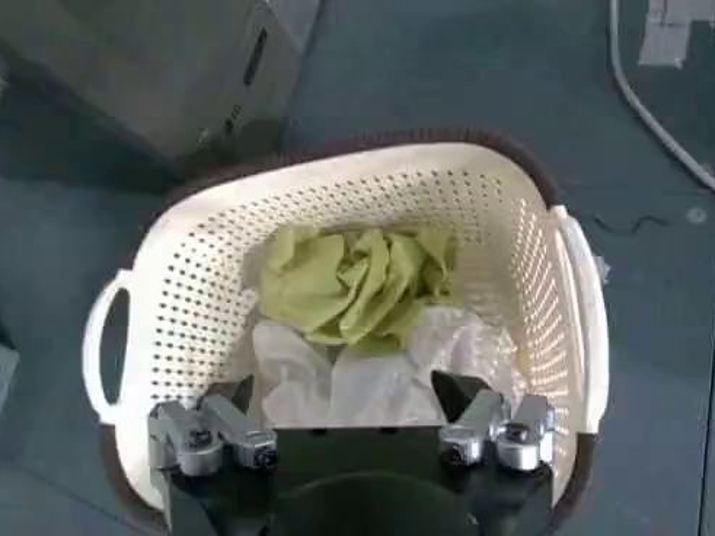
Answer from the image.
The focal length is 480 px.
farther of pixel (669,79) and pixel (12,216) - Pixel (12,216).
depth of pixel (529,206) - 38.0 centimetres.
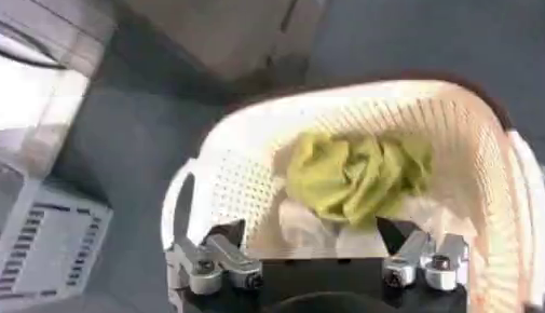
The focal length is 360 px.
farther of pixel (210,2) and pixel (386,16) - Pixel (386,16).
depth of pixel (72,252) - 79.6 centimetres.
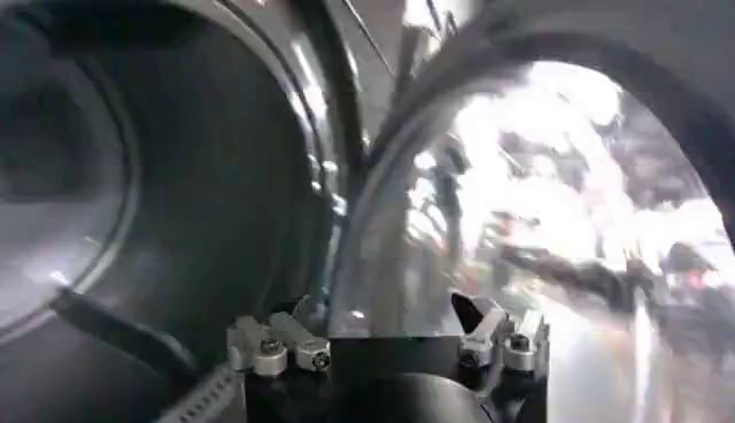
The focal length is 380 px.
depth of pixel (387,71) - 63.8 centimetres.
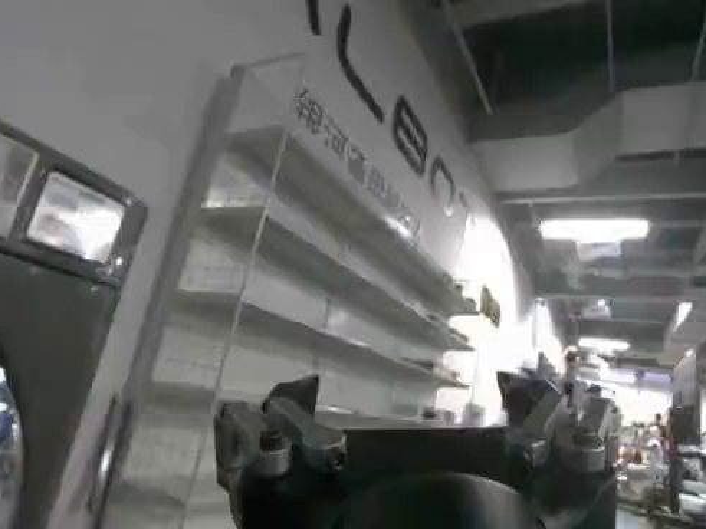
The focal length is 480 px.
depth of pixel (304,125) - 262.7 centimetres.
